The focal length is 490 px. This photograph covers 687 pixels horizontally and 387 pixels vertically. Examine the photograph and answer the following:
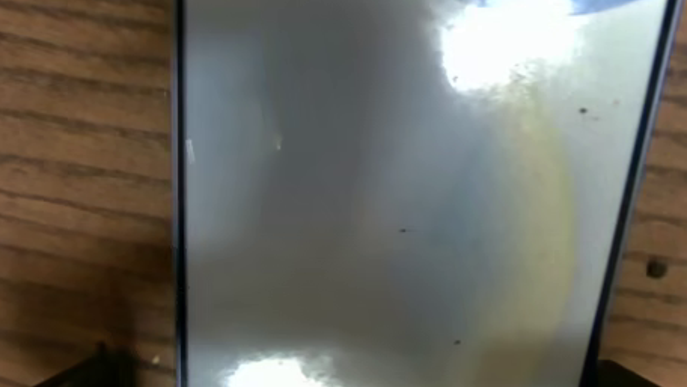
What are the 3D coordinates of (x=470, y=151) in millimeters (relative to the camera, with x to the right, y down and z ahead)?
(22, -7, 85)

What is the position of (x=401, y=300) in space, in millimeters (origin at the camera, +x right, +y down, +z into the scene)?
(11, 20, 91)

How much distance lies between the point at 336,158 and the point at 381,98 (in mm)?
13

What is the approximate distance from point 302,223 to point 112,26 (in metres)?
0.05

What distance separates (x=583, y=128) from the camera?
0.276ft

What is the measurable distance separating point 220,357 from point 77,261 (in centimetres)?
3.2

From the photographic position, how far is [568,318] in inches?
3.62

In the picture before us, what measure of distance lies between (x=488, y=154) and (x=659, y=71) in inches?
1.27

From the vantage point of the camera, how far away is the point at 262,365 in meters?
0.10

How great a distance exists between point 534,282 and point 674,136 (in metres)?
0.04

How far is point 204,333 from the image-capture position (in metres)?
0.09

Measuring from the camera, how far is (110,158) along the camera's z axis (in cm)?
8.8

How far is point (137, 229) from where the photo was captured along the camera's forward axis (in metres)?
0.09

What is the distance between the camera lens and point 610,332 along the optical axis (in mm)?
93

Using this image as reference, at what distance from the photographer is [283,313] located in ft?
0.30

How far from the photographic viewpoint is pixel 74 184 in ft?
0.29

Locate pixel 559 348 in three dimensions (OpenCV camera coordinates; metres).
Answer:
(0.042, 0.030, 0.093)
